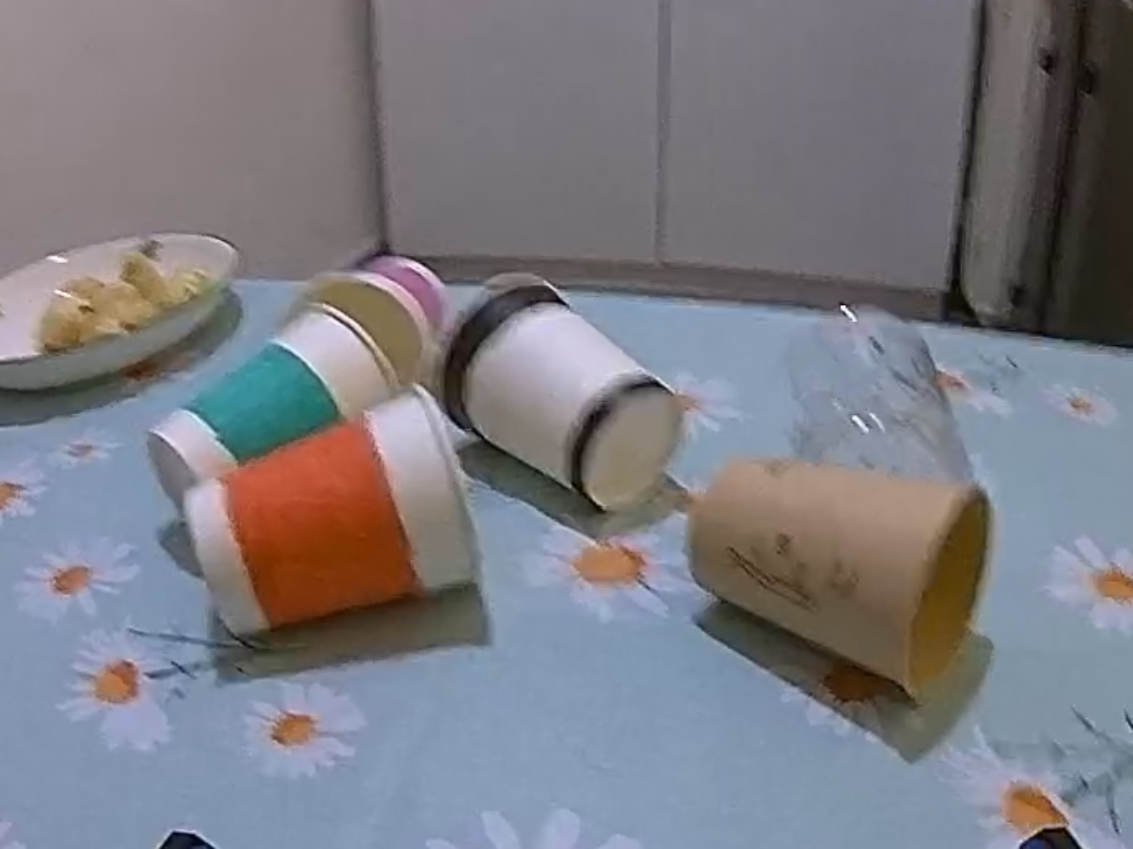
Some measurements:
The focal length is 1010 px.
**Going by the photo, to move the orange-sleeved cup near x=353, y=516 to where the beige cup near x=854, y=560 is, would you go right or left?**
right

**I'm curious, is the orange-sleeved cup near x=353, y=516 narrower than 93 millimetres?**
yes

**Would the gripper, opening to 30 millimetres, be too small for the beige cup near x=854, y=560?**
yes

